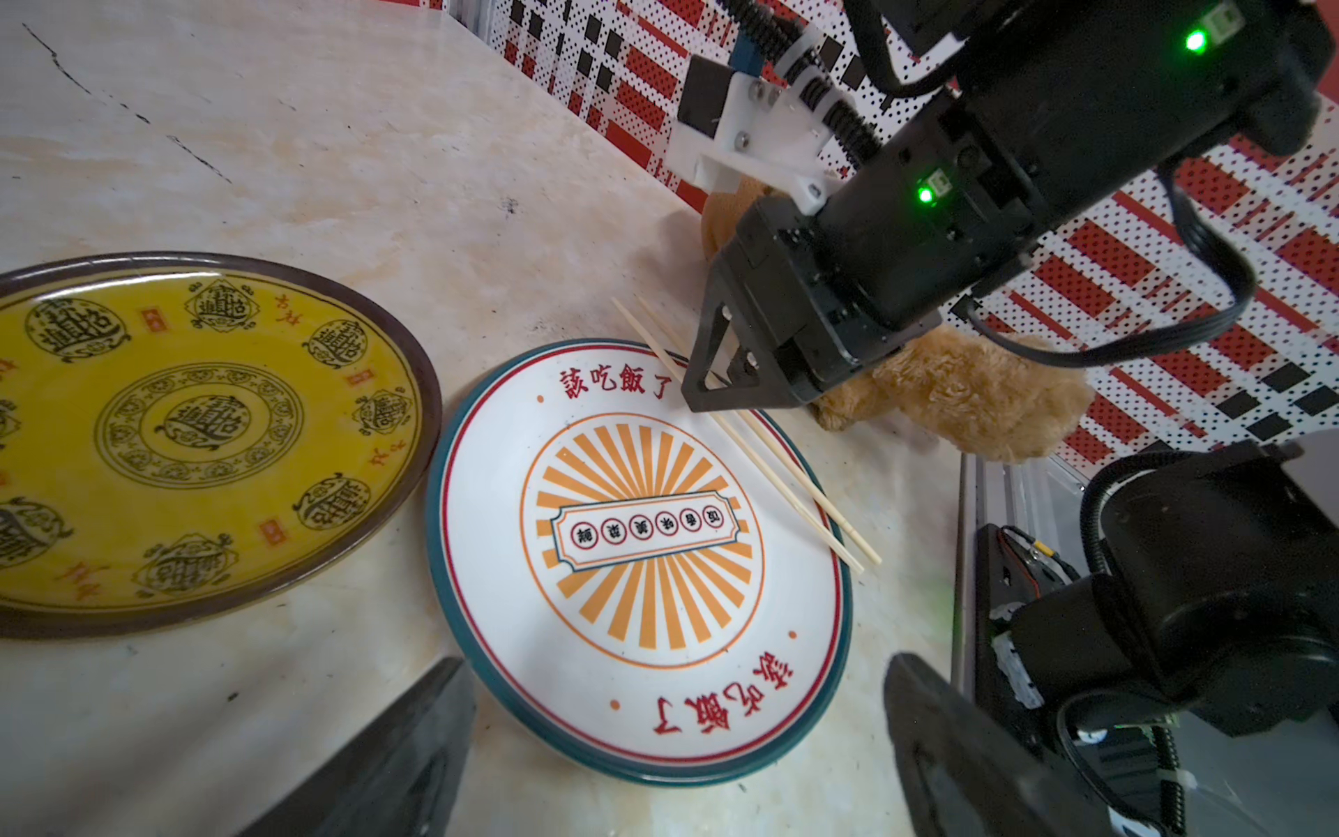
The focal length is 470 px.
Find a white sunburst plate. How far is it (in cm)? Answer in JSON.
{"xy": [493, 552], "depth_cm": 18.2}
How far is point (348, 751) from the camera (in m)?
0.070
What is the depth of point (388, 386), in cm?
21.0
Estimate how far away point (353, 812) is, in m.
0.065
